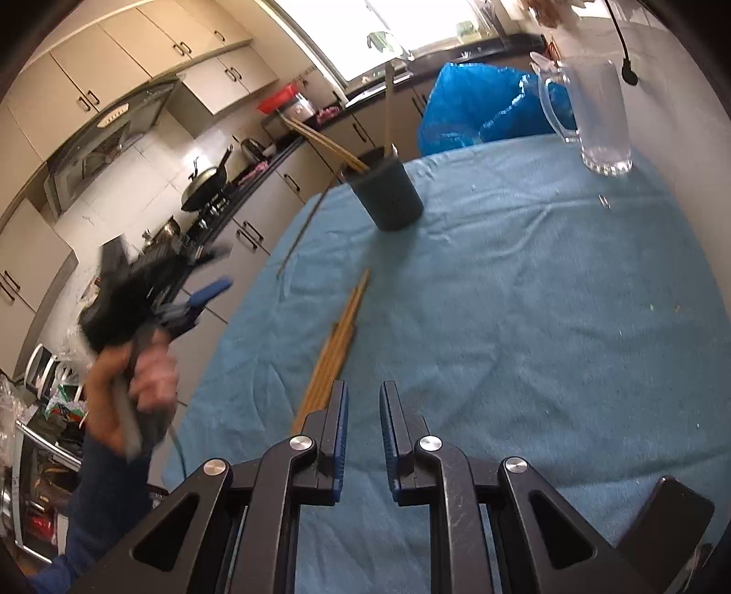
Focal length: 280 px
please estimate depth for the dark cup at (x=388, y=192)
Tell me briefly. Answer: Somewhere near 326 millimeters.
Which is more close to camera, the surface at (x=269, y=140) or the surface at (x=399, y=370)? Tell me briefly. Answer: The surface at (x=399, y=370) is in front.
depth of the surface at (x=430, y=187)
Tell me briefly. Answer: Approximately 392 millimeters.
